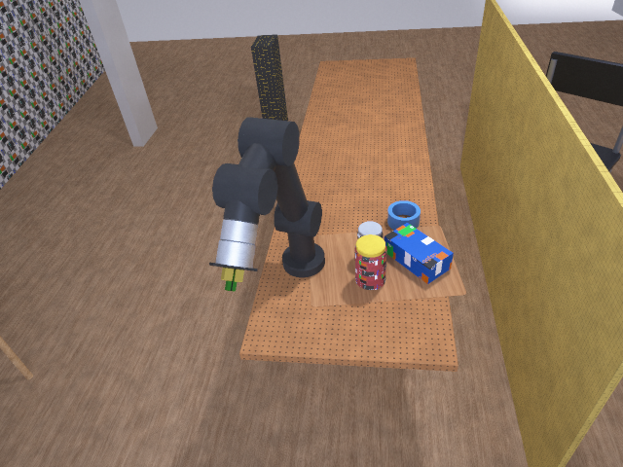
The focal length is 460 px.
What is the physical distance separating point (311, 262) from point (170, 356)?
1054mm

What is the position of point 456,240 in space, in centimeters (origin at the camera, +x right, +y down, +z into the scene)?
(77.5, 3.9, 247.3)

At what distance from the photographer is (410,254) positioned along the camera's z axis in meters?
1.29

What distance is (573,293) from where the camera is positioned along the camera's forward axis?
124.2 cm

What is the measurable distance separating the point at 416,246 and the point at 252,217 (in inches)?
22.05

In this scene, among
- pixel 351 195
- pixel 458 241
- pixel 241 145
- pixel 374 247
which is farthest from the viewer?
pixel 458 241

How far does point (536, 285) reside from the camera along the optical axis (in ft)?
5.02

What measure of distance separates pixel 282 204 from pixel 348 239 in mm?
357

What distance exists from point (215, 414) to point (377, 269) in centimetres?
102.2

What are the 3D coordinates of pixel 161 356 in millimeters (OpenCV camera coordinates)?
(-670, 548, 2055)

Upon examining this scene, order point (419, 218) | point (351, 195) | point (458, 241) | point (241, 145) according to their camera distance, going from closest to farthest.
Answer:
point (241, 145), point (419, 218), point (351, 195), point (458, 241)

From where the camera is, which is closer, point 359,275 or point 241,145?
point 241,145

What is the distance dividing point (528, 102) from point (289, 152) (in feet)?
3.57

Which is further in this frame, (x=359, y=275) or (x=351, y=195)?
(x=351, y=195)

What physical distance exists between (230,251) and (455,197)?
2.12m

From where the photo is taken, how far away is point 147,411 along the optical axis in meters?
1.86

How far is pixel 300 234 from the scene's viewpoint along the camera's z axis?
4.161 ft

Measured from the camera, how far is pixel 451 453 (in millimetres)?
1638

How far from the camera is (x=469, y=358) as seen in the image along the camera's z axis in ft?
6.31

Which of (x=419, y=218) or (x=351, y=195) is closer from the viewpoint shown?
(x=419, y=218)

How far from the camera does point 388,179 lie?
5.549ft

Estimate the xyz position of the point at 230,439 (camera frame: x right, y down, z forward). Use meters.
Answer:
(-0.307, 0.777, 1.742)

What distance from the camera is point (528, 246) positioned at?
5.331ft
